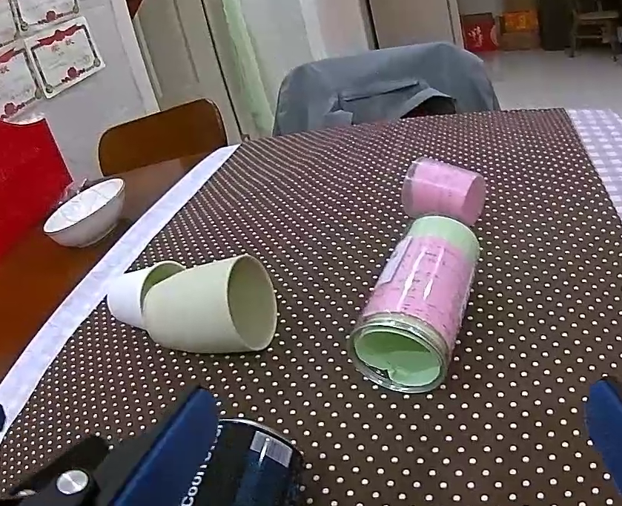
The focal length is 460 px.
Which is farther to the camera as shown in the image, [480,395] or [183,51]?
[183,51]

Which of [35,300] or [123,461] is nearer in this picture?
[123,461]

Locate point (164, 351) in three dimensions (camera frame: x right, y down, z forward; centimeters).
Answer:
(-14.4, 9.3, 42.2)

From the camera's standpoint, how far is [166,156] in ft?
3.680

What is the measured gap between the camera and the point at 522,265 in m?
0.374

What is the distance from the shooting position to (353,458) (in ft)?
0.901

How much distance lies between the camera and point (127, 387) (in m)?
0.392

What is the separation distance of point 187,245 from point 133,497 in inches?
20.95

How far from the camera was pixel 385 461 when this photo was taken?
0.873 feet

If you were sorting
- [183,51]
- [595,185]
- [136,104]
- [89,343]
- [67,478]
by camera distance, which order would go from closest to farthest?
1. [67,478]
2. [595,185]
3. [89,343]
4. [136,104]
5. [183,51]

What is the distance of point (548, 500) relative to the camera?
0.204 metres

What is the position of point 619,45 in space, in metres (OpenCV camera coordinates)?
(2.739, -1.968, 3.205)

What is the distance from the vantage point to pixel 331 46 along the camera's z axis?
2429mm

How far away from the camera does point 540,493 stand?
21.1 cm

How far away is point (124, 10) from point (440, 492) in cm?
179.3

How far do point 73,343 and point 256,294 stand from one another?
25.9 cm

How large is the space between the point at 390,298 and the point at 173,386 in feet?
0.695

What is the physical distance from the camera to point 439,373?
0.922ft

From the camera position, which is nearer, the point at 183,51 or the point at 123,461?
the point at 123,461

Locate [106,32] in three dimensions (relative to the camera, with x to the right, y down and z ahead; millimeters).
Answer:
(-765, -766, 1388)

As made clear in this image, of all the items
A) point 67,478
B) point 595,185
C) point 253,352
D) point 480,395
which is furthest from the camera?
point 595,185

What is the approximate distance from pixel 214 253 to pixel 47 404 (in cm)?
26.8

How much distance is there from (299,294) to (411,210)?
0.142 m
